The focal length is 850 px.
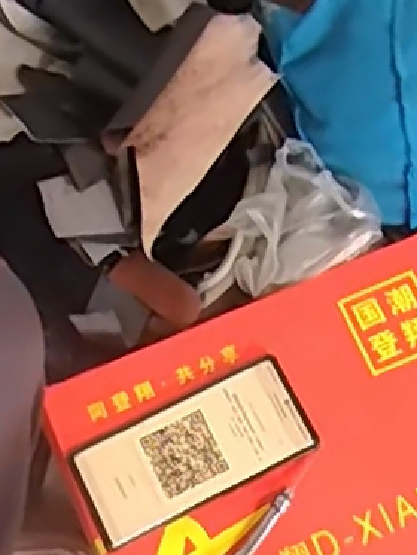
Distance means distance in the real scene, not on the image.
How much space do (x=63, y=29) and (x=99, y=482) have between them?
347 mm

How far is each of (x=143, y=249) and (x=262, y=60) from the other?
0.158 m

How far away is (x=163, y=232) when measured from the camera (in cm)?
64.1

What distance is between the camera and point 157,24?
650 millimetres

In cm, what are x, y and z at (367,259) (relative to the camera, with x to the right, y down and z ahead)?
(11.6, -1.3, 61.7)

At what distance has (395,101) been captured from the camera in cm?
56.5

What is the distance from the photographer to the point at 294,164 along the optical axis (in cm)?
63.0

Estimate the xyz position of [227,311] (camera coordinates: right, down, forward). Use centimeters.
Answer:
(1.4, 2.5, 61.3)

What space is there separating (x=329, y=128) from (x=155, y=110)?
0.125 meters

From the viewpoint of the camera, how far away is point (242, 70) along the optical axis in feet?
1.898

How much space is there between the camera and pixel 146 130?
0.579 metres

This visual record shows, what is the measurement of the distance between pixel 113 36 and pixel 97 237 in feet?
0.521

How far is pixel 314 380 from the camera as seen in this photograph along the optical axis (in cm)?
58.9

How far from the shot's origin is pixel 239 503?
1.848 ft

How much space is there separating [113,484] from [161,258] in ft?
0.576

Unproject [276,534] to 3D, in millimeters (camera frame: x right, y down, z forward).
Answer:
(45, 171, 554)

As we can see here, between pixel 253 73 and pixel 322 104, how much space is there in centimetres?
5.2

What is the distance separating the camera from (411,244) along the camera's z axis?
0.617 m
